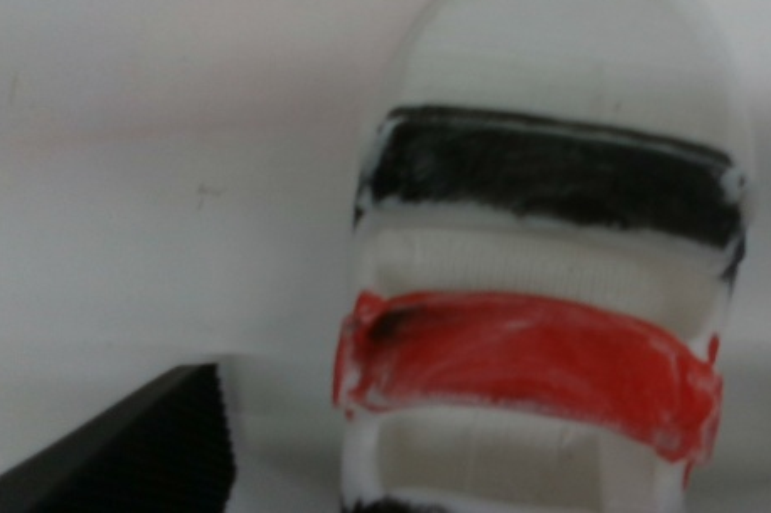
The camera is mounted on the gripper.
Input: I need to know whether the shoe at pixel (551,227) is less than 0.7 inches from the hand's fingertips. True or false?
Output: false
